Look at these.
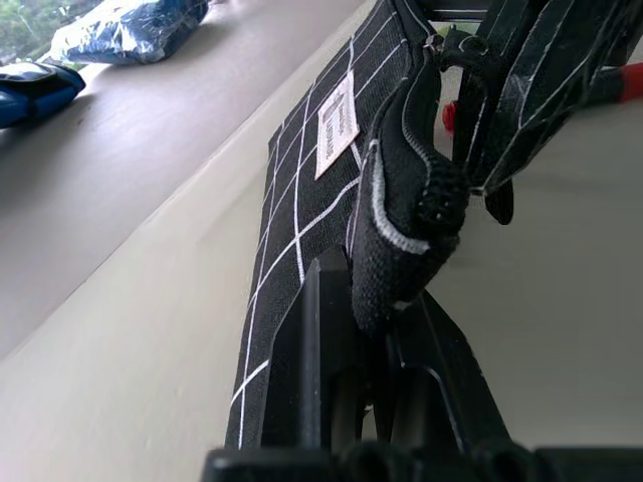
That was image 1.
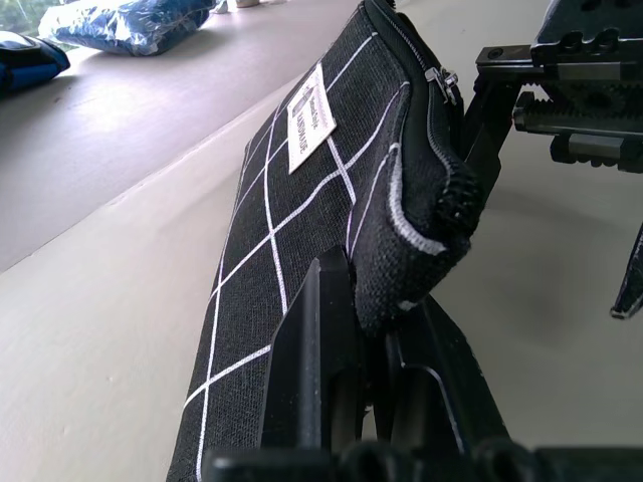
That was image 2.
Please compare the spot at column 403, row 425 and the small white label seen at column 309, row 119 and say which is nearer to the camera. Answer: the spot at column 403, row 425
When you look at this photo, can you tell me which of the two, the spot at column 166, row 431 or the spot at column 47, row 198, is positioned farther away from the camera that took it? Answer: the spot at column 47, row 198
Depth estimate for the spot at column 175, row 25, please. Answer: roughly 18.2 inches
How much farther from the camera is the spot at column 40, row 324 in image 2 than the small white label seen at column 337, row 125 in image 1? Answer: 1.0 inches
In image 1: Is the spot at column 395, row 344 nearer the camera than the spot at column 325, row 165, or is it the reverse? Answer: the spot at column 395, row 344
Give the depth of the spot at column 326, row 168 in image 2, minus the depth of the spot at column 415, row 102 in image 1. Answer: 1.7 inches
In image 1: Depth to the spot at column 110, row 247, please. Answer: roughly 9.8 inches
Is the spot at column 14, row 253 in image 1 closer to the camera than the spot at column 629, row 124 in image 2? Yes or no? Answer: no
